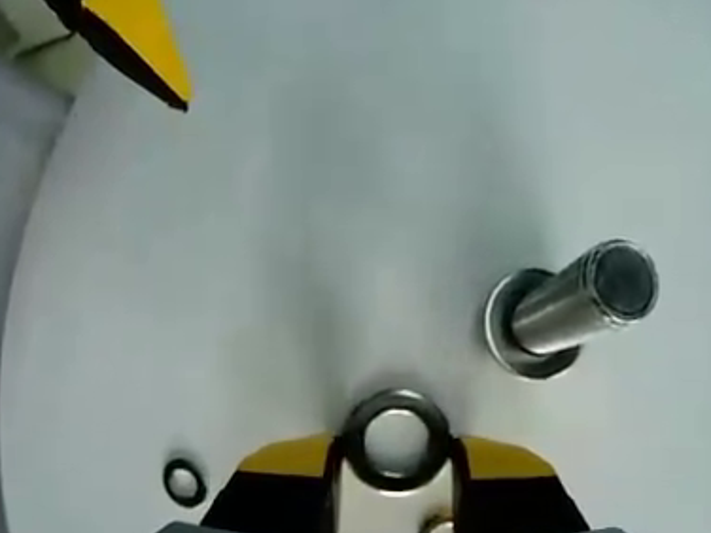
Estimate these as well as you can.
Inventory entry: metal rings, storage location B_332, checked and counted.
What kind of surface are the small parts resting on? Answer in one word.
Table
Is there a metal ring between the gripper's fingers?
Yes, a metal ring sits between the fingers.
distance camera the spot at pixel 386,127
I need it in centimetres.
15.6 centimeters
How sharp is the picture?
Somewhat soft and blurry
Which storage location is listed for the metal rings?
B_332
